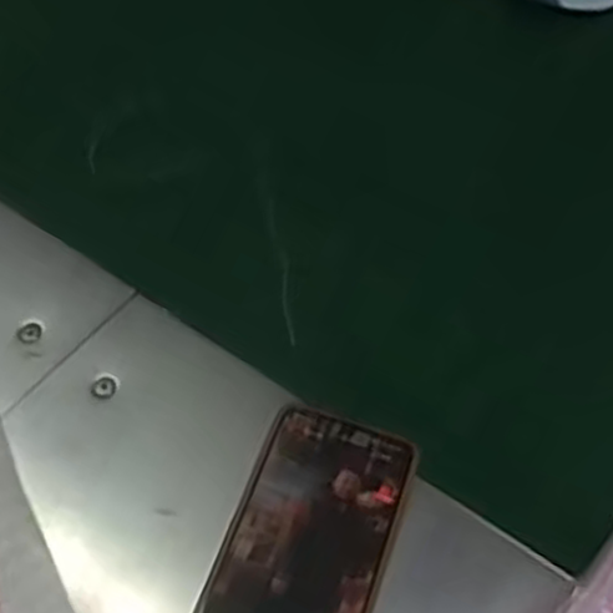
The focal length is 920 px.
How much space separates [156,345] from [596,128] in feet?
1.80

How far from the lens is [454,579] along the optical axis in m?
0.45

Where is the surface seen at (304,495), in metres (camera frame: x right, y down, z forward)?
(-0.002, 0.096, 0.463)

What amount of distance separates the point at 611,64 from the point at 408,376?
33.9cm

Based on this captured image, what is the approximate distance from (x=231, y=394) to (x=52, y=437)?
3.98 inches

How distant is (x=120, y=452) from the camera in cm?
48.4

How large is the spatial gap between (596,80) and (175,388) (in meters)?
0.58

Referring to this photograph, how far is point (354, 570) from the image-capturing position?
0.44 m

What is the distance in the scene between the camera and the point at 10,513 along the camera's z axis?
415 mm

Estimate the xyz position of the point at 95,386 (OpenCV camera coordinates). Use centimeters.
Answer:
(-11.9, 4.6, 50.4)

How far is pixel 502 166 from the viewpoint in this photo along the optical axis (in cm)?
91.0

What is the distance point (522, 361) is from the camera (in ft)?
2.85

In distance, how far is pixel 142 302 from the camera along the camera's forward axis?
539 millimetres

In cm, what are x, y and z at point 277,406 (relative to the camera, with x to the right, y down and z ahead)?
(-1.7, 5.5, 49.5)

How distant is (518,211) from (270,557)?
548 mm

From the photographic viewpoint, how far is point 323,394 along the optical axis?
0.90 m

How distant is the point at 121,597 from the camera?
0.43m
